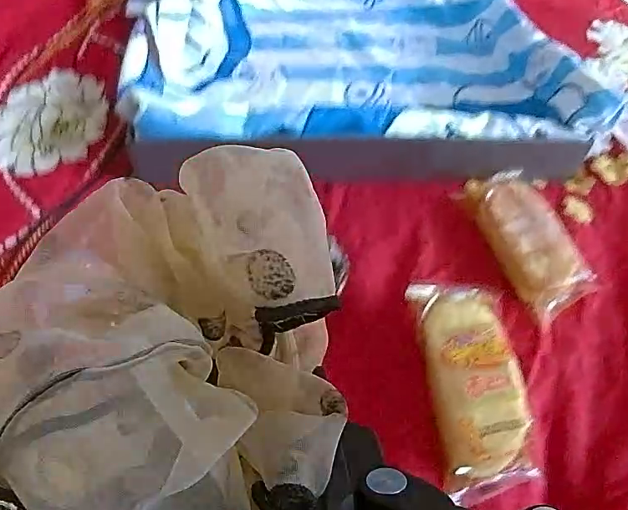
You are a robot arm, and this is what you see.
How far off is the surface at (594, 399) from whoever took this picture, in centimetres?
23.8 centimetres
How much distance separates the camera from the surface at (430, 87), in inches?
14.8 inches
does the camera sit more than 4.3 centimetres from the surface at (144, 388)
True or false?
True
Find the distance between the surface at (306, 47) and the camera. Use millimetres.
391 millimetres
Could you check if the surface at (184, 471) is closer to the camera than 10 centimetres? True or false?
True
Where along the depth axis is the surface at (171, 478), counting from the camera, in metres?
0.065 metres
